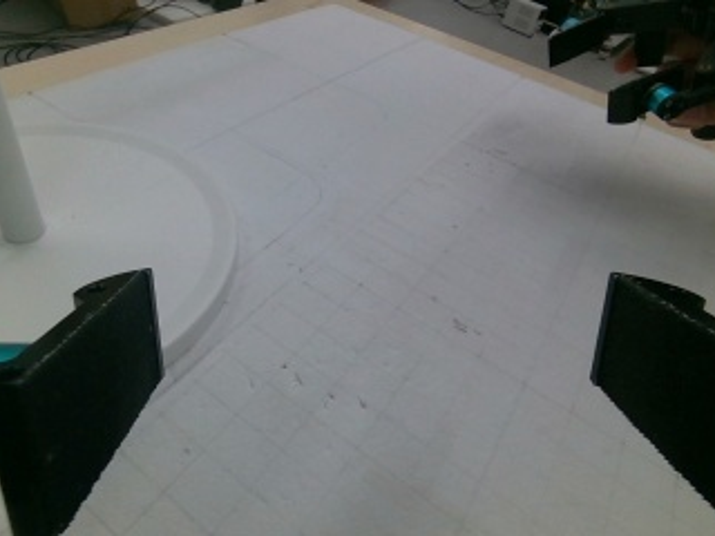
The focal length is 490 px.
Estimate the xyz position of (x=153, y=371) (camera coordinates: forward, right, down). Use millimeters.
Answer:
(90, -39, 20)

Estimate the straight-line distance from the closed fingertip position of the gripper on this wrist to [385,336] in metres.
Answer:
0.134

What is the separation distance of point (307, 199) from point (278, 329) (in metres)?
0.107

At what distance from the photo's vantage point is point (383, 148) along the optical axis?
1.231 feet

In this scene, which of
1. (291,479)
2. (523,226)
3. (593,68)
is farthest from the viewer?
(593,68)

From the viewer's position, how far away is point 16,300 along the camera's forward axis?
20.3cm

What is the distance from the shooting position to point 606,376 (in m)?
0.096

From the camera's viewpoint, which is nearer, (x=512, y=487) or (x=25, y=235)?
(x=512, y=487)

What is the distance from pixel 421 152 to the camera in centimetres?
38.1

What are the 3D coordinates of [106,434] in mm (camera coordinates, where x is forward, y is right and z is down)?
(74, -40, 26)

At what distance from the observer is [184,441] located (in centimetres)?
18.6

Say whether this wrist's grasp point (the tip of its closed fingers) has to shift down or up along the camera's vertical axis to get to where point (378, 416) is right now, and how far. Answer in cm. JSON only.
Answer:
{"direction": "down", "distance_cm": 5.7}

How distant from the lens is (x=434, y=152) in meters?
0.385

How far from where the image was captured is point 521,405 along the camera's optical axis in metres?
0.232

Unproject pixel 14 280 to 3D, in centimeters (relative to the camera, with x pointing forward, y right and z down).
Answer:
(20.9, -15.5, 0.6)

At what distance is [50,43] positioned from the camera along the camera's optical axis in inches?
68.67

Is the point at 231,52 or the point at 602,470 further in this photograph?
the point at 231,52

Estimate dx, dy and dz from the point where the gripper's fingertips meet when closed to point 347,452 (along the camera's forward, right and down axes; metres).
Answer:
(0.084, -0.007, 0.068)

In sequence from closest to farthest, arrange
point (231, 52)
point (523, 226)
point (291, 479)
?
point (291, 479) < point (523, 226) < point (231, 52)

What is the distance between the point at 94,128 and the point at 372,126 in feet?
0.675

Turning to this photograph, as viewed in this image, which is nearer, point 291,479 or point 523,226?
point 291,479

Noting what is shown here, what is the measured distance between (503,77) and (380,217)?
312 millimetres

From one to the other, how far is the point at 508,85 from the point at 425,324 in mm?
360

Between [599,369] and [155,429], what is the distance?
161 millimetres

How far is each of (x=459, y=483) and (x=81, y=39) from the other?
2.191 meters

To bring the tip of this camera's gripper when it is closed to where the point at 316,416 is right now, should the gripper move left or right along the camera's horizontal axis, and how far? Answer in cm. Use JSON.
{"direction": "left", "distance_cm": 2.1}

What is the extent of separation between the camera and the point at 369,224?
30.5cm
